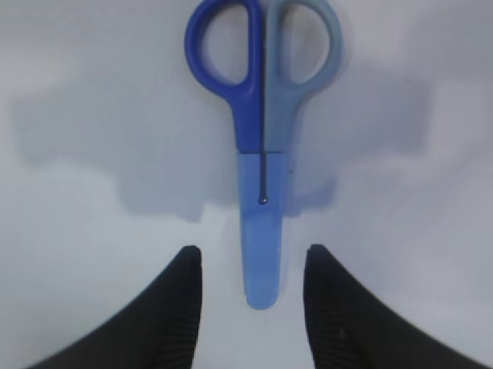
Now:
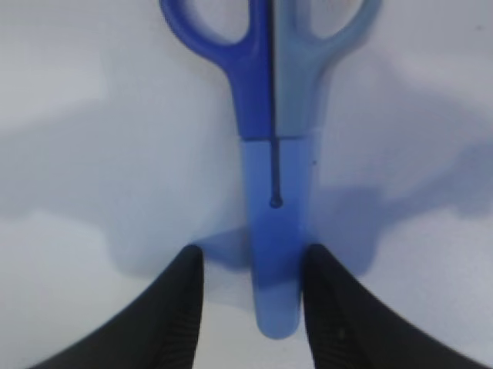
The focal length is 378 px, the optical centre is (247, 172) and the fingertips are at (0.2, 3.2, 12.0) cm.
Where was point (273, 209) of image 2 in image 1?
[260, 206]
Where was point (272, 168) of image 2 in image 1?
[260, 172]
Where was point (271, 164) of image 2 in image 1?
[260, 169]
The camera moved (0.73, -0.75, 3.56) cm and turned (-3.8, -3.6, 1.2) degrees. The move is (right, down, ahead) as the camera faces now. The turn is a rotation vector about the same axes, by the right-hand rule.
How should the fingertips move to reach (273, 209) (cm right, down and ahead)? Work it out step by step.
Match in image 1: (260, 206)
Lens distortion: small
Without the rotation = (260, 206) rotated by (3.8, 3.6, -1.2) degrees = (284, 180)
Shift in y = 180 - 209 = -29 px
Pixels from centre = 180 - 172 = 8 px
Depth = (focal length * move down - pixels from centre * move ahead) / shift = (378 * (-0.75) - 8 * 3.56) / (-29) = (-283.5 - 28.48) / (-29) = -311.98 / (-29) = 10.8 cm
Right of the camera = (x - centre x) * depth / focal length = (273 - 247) * 10.8 / 378 = 0.7 cm
Down from the camera = (y - centre y) * depth / focal length = (209 - 172) * 10.8 / 378 = 1.1 cm
Offset = (right, down, depth) - fingertips = (0.7, 1.1, 10.8) - (0.2, 3.2, 12.0) = (0.5, -2.1, -1.2) cm
Is that point where the fingertips would close? no
